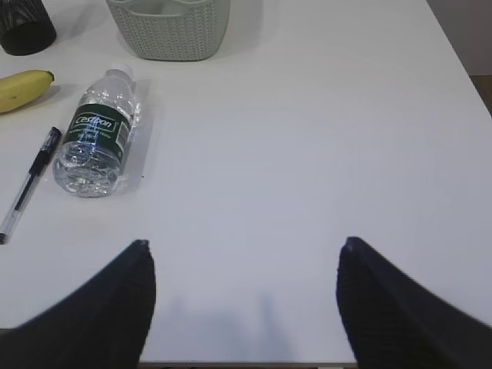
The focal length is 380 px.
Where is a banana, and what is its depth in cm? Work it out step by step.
Pixel: (23, 88)
Opposite edges: (20, 73), (29, 101)
Apparent size = sqrt((29 - 20)**2 + (101 - 73)**2) = 29 px
Actual size ~ 3.5 cm
Distance = focal length * actual size / apparent size = 380 * 3.5 / 29 = 45.9 cm
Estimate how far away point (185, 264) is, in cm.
34.8
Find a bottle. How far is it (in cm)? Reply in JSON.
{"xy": [88, 161], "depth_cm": 36.4}
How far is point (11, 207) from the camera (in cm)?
39.2
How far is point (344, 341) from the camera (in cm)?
30.4
